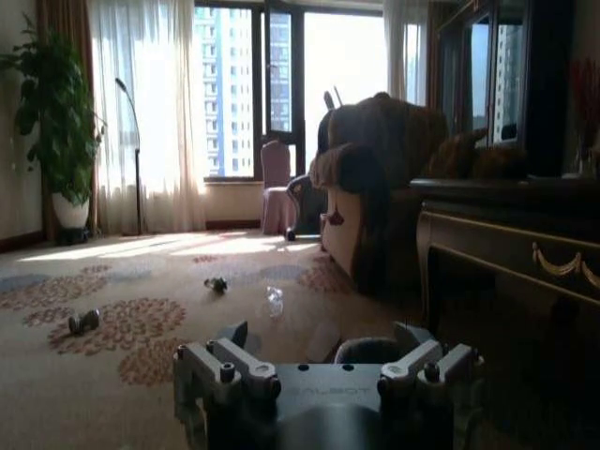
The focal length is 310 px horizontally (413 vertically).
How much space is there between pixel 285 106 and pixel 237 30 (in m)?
0.96

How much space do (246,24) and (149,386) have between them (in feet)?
12.94

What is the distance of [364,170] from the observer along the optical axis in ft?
5.64

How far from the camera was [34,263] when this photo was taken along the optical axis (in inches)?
97.66

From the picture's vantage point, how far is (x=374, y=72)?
4.37 metres

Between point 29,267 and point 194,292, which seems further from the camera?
point 29,267

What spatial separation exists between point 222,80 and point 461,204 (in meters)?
3.68

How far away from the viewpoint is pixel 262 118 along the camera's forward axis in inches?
165.27

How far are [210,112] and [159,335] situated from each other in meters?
3.19

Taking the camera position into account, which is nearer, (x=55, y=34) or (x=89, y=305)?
(x=89, y=305)

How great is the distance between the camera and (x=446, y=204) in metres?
1.20

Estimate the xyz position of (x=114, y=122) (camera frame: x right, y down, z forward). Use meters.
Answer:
(-2.334, -1.018, 3.768)

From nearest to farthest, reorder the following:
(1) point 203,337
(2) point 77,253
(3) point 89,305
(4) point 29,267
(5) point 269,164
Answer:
(1) point 203,337 → (3) point 89,305 → (4) point 29,267 → (2) point 77,253 → (5) point 269,164

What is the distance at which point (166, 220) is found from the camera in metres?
3.93

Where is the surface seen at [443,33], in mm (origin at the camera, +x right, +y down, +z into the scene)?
(1838, -1937, 3950)

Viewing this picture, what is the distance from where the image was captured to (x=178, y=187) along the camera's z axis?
12.900ft

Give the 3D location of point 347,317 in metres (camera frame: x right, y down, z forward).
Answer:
(0.217, 0.313, 1.488)

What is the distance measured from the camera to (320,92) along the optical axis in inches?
169.14

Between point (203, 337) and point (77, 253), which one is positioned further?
point (77, 253)

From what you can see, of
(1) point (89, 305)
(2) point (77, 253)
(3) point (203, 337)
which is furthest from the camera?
(2) point (77, 253)

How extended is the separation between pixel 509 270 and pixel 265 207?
3.01 metres

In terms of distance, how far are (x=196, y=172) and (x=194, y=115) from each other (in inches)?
21.69

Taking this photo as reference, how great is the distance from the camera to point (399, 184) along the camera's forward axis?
2.27 m
